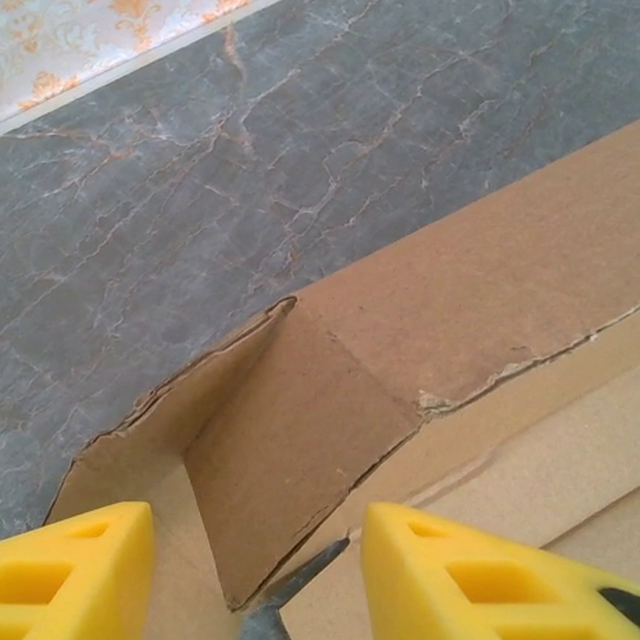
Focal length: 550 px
<question>Checking alignment with the cardboard at x=564, y=472: does the arm go left or right?</question>
<answer>Right.</answer>
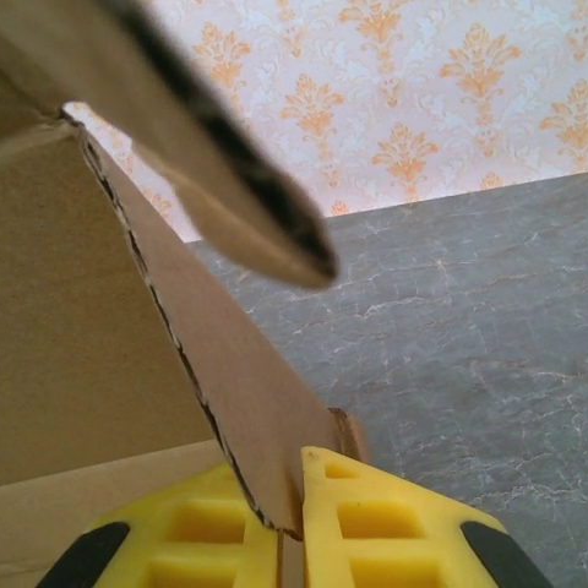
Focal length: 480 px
<question>Checking alignment with the wallpaper at x=391, y=103: does the arm go left or right?</question>
<answer>Right.</answer>
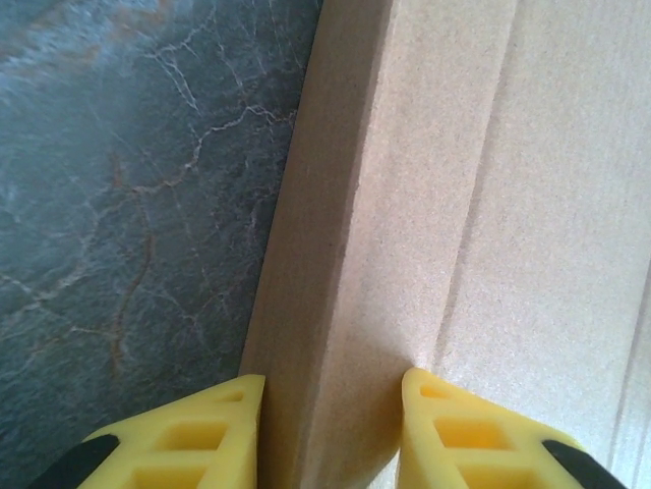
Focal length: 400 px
<question>Checking alignment with the cardboard at x=462, y=229: does the arm go left or right?</question>
<answer>Right.</answer>
